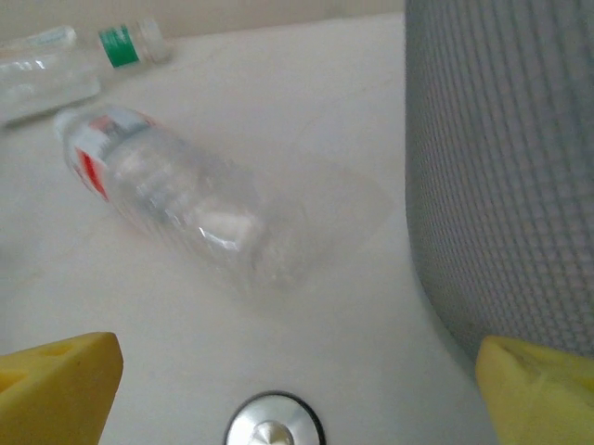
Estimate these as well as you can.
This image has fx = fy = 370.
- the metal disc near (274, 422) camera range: 16.8 centimetres.
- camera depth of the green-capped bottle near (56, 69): 35.4 centimetres.
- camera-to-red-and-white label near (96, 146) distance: 21.9 centimetres.
